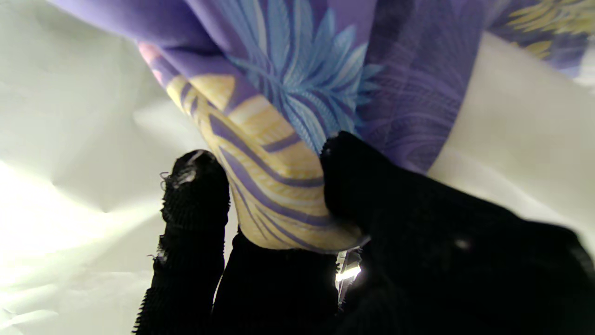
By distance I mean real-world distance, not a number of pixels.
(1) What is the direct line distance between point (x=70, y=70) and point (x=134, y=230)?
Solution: approximately 37.0 cm
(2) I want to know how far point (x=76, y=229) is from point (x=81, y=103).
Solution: approximately 25.2 cm
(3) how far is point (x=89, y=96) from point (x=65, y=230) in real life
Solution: approximately 26.6 cm
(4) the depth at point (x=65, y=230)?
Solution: approximately 49.4 cm
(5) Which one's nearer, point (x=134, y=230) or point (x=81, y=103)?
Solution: point (x=81, y=103)
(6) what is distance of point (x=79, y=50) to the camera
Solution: approximately 45.0 cm
